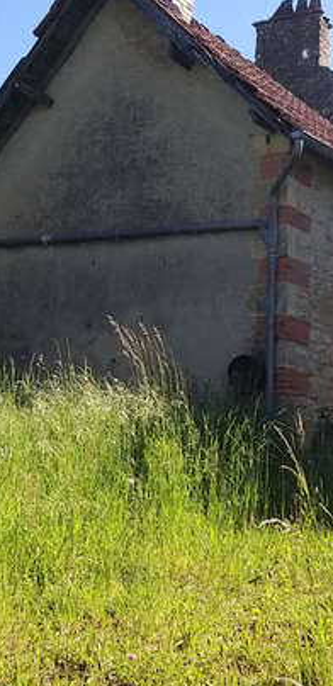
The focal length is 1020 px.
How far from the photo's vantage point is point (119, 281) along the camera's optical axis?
12284mm

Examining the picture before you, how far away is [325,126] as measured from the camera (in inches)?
524

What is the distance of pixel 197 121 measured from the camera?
12.0 meters

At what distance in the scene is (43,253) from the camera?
42.7 feet

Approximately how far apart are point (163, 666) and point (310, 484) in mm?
4950

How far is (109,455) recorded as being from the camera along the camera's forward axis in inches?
282

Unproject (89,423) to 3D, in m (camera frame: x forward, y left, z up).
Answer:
(7.73, 0.58, -0.61)

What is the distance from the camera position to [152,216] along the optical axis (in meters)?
12.2

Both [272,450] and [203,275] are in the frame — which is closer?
[272,450]

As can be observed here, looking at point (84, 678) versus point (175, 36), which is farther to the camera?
point (175, 36)

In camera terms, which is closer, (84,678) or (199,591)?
(84,678)

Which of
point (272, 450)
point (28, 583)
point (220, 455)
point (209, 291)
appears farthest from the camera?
point (209, 291)

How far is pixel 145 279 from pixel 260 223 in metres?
1.62

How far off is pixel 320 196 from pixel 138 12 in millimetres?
3139

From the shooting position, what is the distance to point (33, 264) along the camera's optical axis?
13093 millimetres

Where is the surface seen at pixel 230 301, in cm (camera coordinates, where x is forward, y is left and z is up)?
(1139, -71, 46)

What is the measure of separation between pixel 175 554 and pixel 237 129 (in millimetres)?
6838

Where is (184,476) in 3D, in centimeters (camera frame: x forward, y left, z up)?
(702, -12, -92)

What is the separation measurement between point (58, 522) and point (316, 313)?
614 cm

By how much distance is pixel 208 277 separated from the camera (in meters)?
11.6

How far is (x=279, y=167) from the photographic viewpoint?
11.3 metres

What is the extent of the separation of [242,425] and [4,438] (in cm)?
273

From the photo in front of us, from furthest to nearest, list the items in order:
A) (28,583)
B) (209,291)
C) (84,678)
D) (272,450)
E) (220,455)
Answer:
(209,291) → (272,450) → (220,455) → (28,583) → (84,678)
